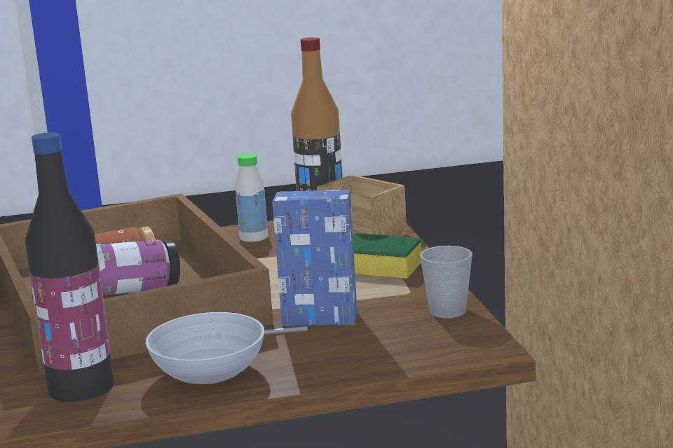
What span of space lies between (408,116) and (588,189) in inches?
118.76

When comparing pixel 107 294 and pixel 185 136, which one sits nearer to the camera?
pixel 107 294

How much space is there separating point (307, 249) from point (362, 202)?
303 millimetres

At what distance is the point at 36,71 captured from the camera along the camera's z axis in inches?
167.44

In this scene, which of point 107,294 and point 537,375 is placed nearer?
point 107,294

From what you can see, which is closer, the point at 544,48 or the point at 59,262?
the point at 59,262

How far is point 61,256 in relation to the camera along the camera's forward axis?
1225mm

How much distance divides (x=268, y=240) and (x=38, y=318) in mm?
567

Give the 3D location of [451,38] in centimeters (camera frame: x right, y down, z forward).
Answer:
(46.1, -74.9, 454.0)

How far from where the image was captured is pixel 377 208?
1702 millimetres

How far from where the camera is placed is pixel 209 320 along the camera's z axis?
4.522ft

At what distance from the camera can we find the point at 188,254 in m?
1.726

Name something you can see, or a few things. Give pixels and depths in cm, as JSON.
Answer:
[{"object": "bottle", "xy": [250, 199], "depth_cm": 175.4}, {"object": "hex key", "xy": [285, 330], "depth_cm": 142.6}]

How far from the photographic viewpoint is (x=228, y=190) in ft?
14.902

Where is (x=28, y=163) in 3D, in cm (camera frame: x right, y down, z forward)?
(-118.7, -23.4, 434.9)

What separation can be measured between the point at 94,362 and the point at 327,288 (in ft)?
1.023

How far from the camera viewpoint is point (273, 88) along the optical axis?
175.41 inches

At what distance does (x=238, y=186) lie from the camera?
175.4cm
